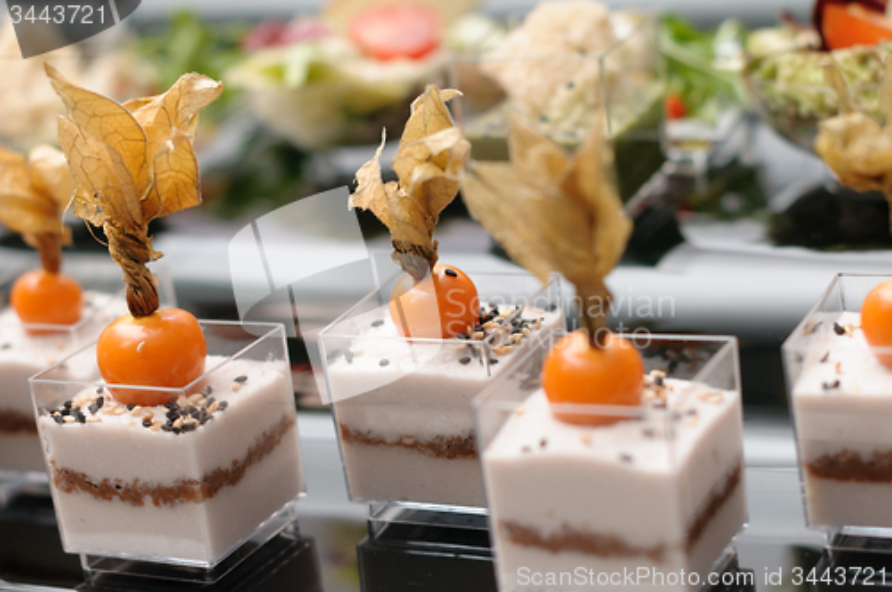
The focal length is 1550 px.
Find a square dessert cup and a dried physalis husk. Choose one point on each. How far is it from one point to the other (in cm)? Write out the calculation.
Square dessert cup: pixel (173, 460), depth ≈ 31.3 cm
Dried physalis husk: pixel (132, 166), depth ≈ 31.7 cm
Difference in the image plane ≈ 6.0 cm
Depth difference = 31.7 - 31.3 = 0.4 cm
Total distance = sqrt(difference in the image plane^2 + depth difference^2) = sqrt(6.0^2 + 0.4^2) = 6.0 cm
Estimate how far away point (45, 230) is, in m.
0.373
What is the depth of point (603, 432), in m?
0.278
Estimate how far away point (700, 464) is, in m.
0.280
